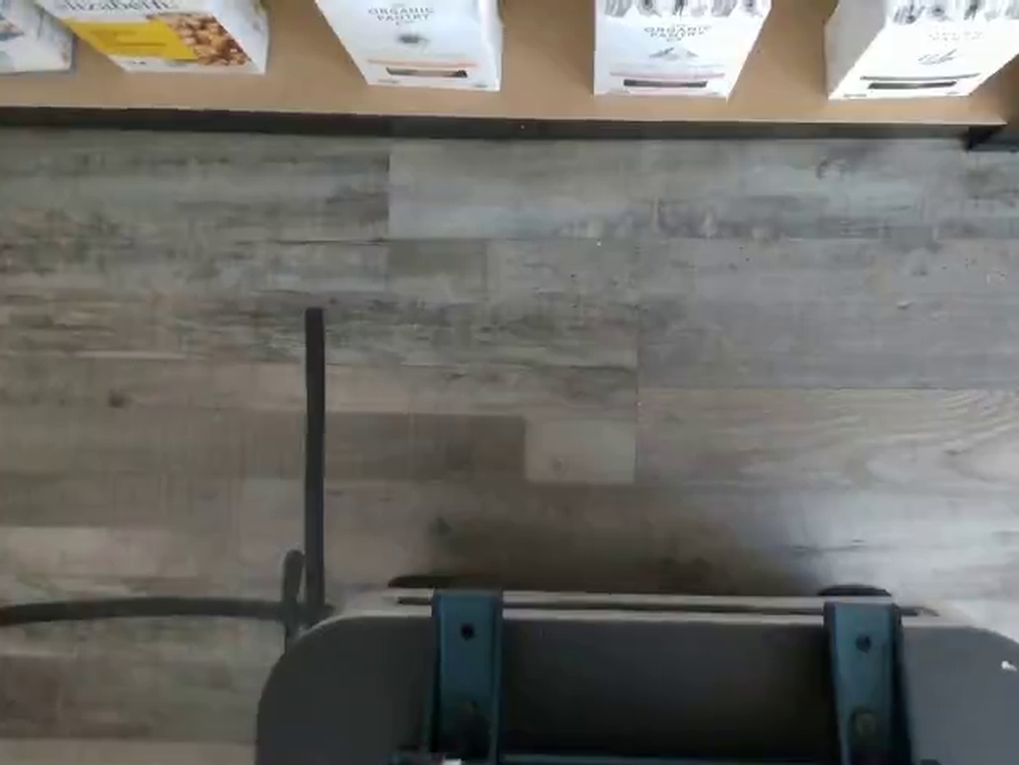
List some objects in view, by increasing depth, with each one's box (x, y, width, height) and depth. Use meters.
- white cardboard box: [825, 0, 194, 99]; 0.726 m
- white cardboard box: [594, 0, 177, 97]; 0.733 m
- white cardboard box: [317, 0, 185, 91]; 0.764 m
- wooden shelf: [0, 0, 1019, 126]; 0.865 m

